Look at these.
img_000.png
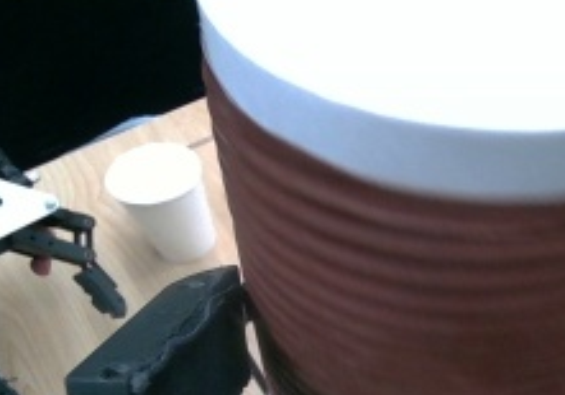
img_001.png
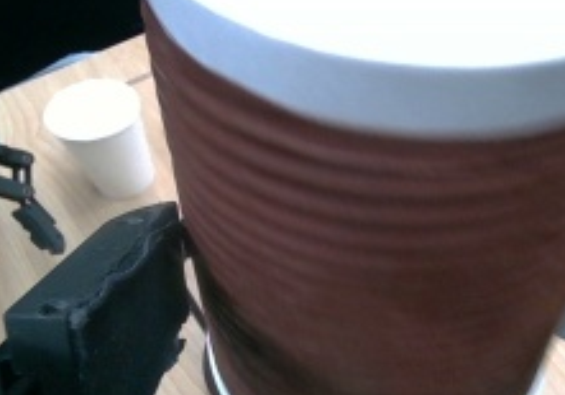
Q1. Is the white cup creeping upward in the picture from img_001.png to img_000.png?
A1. no

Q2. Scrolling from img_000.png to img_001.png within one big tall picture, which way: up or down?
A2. down

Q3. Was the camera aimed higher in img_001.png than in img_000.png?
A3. no

